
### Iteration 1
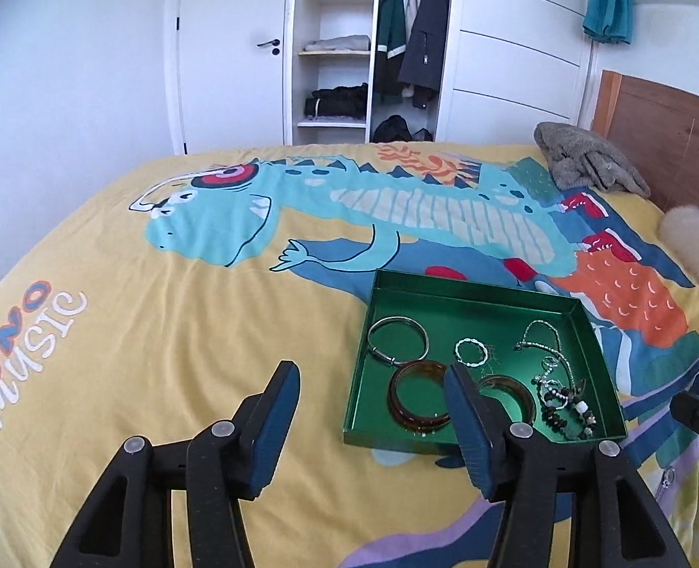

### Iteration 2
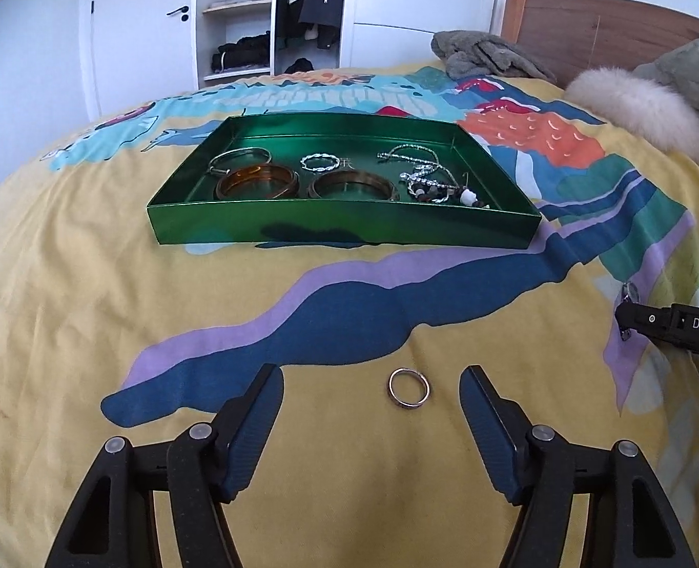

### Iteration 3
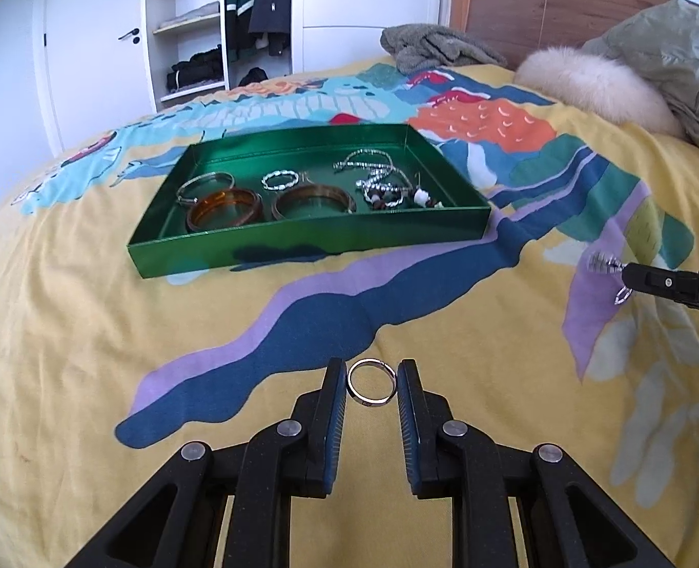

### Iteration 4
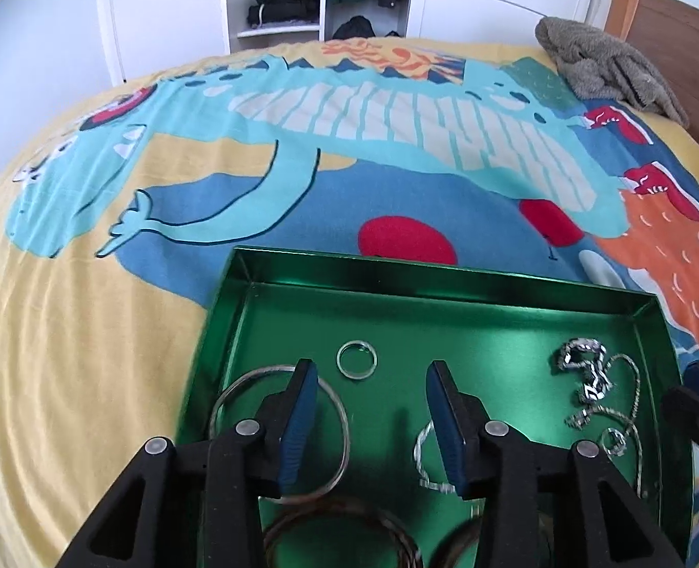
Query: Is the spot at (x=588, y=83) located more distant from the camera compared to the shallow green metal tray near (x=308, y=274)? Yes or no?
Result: yes
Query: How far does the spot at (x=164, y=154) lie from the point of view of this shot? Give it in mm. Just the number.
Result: 282
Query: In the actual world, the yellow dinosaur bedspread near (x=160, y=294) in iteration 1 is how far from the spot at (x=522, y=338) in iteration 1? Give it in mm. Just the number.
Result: 495
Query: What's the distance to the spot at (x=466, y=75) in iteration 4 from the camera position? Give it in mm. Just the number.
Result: 465
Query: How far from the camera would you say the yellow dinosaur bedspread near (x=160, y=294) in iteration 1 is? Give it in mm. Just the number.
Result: 395
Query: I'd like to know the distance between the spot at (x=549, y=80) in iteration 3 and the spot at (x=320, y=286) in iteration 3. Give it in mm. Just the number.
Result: 529
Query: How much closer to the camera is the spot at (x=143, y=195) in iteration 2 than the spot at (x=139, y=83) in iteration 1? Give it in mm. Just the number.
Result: 1180
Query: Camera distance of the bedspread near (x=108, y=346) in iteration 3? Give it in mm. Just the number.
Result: 178
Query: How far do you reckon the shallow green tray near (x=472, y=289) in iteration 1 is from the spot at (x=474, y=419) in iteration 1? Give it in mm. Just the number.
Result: 340
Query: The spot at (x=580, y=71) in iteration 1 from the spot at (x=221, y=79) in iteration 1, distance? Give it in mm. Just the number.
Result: 2145
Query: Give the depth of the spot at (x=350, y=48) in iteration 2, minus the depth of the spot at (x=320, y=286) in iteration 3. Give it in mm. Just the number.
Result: 953
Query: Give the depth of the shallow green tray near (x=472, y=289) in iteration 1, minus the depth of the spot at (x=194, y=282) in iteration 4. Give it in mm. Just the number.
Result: 204
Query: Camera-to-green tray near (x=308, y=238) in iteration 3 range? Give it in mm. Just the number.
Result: 229
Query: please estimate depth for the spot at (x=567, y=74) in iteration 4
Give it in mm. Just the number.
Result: 400
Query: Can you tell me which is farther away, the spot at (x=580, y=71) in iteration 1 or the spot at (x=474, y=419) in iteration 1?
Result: spot at (x=580, y=71) in iteration 1
